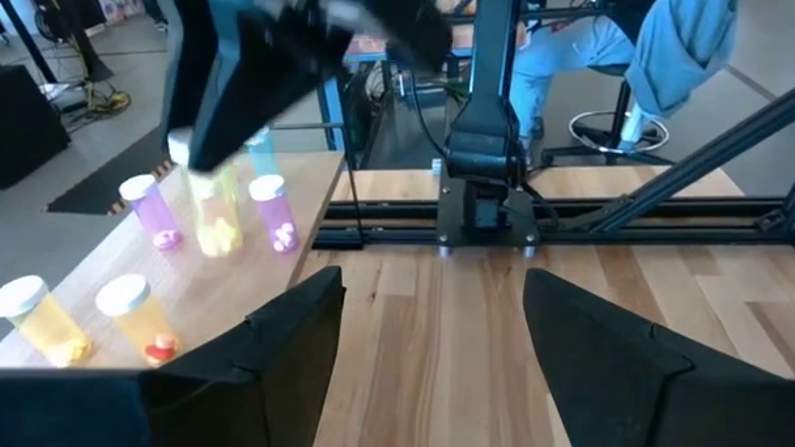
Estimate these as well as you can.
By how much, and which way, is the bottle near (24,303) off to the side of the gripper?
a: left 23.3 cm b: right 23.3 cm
a
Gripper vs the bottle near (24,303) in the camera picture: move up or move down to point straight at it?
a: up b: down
b
